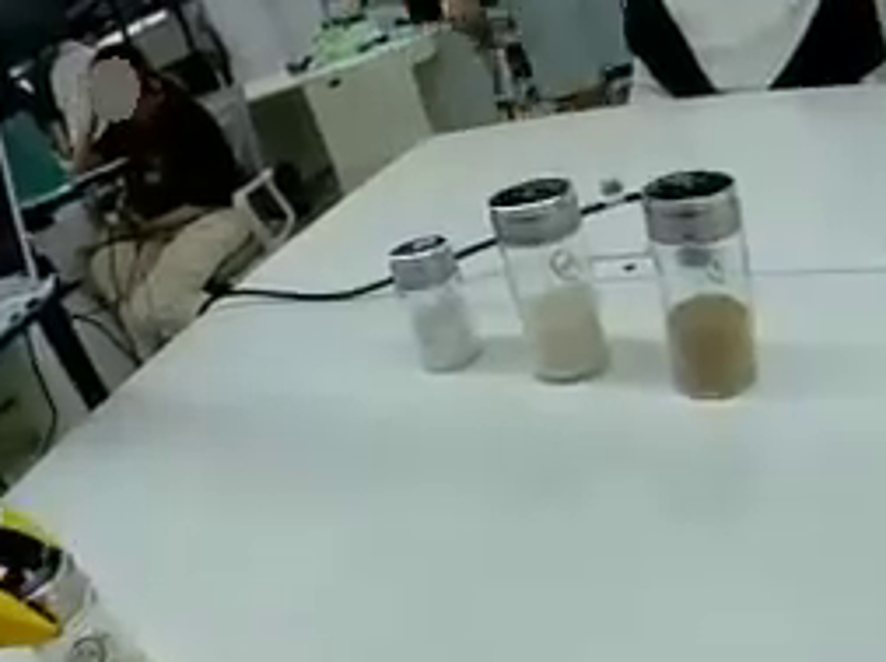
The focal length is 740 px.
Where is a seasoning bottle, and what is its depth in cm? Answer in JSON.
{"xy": [537, 211], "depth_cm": 41.3}
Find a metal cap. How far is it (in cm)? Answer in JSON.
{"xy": [695, 204], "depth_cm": 35.2}
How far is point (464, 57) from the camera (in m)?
3.871
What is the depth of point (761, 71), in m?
0.969
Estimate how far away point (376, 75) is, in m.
3.364
